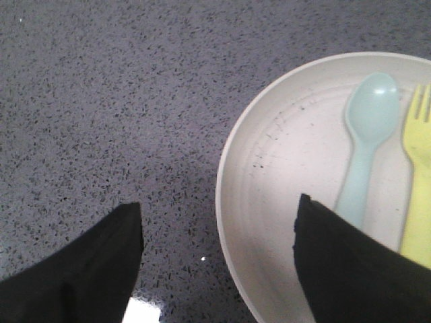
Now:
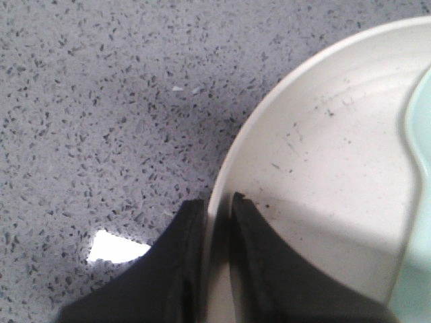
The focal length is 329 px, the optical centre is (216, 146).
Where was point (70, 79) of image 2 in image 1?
[159, 86]
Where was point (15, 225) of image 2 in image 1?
[128, 163]
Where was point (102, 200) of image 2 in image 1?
[179, 148]
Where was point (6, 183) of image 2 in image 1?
[123, 141]
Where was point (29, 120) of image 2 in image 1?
[136, 108]
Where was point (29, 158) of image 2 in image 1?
[136, 128]
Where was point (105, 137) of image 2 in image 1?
[179, 115]
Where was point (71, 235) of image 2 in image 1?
[161, 168]
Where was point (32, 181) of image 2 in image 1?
[138, 140]
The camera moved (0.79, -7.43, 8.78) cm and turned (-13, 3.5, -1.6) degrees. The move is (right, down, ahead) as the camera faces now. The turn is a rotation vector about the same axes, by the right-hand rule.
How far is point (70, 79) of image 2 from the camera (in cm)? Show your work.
In image 1: (159, 86)
Lens distortion: small
With the camera's turn undone = (159, 86) rotated by (13, -3.5, 1.6) degrees = (136, 1)
Parallax in y = 1 - 79 = -78 px
Pixels from centre = 1 - 146 = -145 px
Depth = (focal length * move down - pixels from centre * move ahead) / parallax = (329 * (-7.43) - (-145) * 8.78) / (-78) = (-2444.47 - (-1273.1)) / (-78) = -1171.37 / (-78) = 15.0 cm
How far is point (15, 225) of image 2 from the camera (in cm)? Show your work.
In image 1: (128, 163)
Lens distortion: small
With the camera's turn undone = (128, 163) rotated by (13, -3.5, 1.6) degrees = (105, 84)
Parallax in y = 84 - 225 = -141 px
Pixels from centre = 84 - 146 = -62 px
Depth = (focal length * move down - pixels from centre * move ahead) / parallax = (329 * (-7.43) - (-62) * 8.78) / (-141) = (-2444.47 - (-544.36)) / (-141) = -1900.11 / (-141) = 13.5 cm
